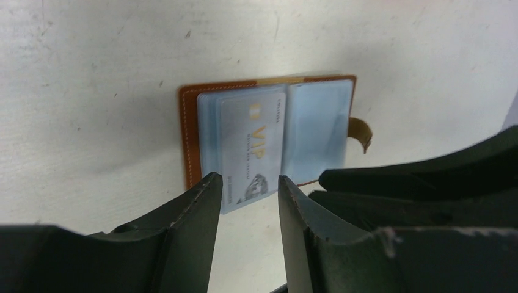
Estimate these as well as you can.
Q1. Suppose a caption reads 'the credit card at pixel [252, 113] appears on the right side of the brown leather wallet'. Is the caption correct?
A1. No

Q2. If this photo were printed on thin paper and viewed from the front, which side would the brown leather wallet be on, right or left?
A2. Right

